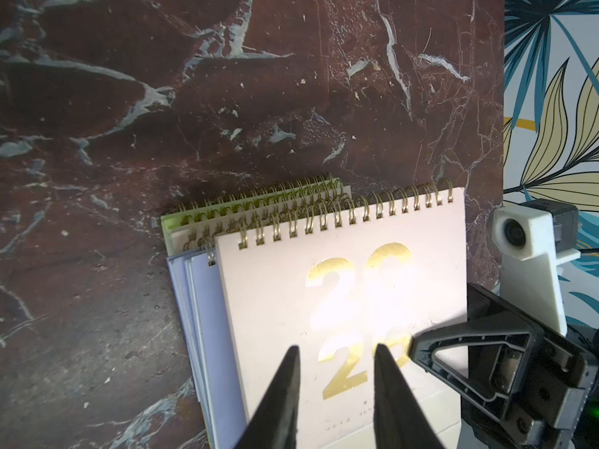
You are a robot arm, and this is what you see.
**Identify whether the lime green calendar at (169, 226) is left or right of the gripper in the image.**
Left

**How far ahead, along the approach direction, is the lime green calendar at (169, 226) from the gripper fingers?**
9.5 centimetres

